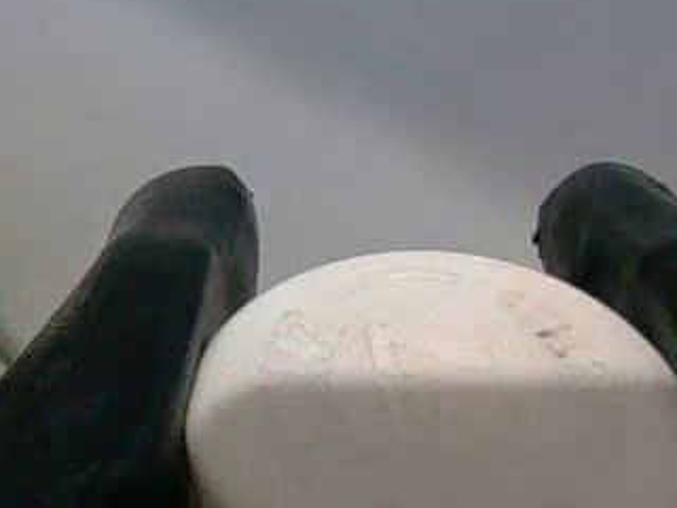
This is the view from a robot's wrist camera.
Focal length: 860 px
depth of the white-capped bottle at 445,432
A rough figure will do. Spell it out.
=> Sixty-three millimetres.
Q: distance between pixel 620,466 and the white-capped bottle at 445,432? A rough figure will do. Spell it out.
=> Twelve millimetres.
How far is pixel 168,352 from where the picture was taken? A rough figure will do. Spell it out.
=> Sixty-four millimetres.
